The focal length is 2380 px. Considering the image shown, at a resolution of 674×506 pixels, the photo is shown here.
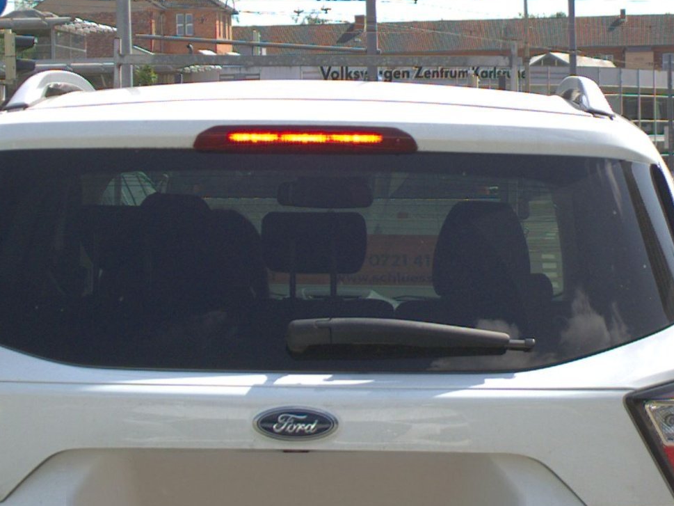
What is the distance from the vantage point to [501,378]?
3627mm

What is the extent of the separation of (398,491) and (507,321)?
1.01 ft

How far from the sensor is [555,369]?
3.57 metres

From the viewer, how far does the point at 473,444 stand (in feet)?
11.6

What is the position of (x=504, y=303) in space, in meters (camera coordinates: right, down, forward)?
(0.26, 0.08, 3.66)

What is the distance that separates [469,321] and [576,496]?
1.01ft

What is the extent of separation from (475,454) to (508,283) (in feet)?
0.88

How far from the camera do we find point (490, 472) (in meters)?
3.59

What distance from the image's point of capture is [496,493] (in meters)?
3.58

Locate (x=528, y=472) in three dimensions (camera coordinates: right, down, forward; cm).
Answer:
(29, 33, 360)

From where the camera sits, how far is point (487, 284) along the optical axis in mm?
3641

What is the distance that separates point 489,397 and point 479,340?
0.09 meters

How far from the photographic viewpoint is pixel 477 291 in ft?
11.7

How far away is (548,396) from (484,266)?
0.23 meters

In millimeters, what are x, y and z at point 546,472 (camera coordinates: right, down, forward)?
(318, 330, 3612)

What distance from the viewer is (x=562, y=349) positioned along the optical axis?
12.0 ft

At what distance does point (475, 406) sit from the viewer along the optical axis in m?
3.57

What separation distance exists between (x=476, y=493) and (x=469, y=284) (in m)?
0.32
